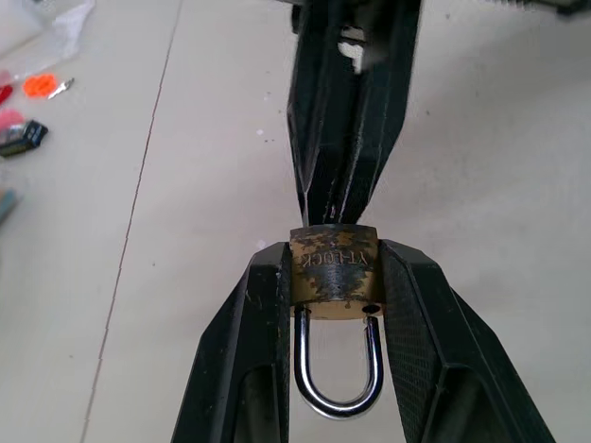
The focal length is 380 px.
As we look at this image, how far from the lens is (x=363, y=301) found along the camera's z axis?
8.8 centimetres

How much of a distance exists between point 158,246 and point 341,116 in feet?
0.602

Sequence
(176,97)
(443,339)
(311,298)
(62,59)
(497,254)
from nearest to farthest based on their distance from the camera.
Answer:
1. (443,339)
2. (311,298)
3. (497,254)
4. (176,97)
5. (62,59)

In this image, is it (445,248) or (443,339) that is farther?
(445,248)

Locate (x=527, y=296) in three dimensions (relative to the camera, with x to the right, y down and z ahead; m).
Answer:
(0.095, 0.031, 0.150)

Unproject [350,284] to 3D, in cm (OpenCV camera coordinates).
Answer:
(1.3, 1.5, 8.9)

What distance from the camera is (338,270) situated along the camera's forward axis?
3.55 inches

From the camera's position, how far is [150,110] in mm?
329

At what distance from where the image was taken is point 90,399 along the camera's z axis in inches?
7.82

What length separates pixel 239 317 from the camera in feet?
0.220

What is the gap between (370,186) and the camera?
0.327 feet

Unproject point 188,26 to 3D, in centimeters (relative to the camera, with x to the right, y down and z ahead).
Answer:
(-11.1, -20.3, 38.7)

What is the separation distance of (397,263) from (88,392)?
7.86 inches

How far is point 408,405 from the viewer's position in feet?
0.231

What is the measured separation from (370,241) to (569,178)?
0.442 feet

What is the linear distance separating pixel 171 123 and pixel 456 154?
0.733 ft

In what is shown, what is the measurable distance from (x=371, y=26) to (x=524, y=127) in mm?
134

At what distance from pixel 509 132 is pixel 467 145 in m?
0.022

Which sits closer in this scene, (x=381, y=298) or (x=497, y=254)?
(x=381, y=298)

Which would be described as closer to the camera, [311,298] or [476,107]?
[311,298]

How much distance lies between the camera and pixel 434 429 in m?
0.064

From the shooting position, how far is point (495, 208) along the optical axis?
174 mm

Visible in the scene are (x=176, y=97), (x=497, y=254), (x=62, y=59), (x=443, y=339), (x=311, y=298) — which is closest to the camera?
(x=443, y=339)
